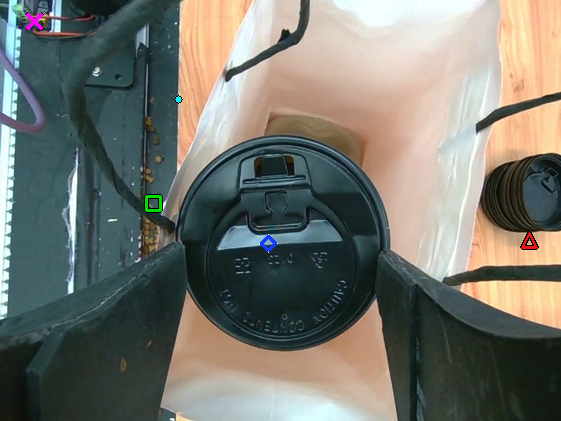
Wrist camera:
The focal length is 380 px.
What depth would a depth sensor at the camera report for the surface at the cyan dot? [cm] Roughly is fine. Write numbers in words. forty-two centimetres
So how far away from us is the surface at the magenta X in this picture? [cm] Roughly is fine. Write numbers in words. thirty-nine centimetres
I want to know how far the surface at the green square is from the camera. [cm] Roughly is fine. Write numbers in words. forty-two centimetres
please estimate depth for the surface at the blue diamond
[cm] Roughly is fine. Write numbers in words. fourteen centimetres
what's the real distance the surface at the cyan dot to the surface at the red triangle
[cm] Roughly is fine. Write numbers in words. forty-nine centimetres
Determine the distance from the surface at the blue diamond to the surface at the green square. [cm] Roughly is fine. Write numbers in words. thirty centimetres
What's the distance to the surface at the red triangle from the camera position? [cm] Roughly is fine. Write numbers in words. fifty centimetres
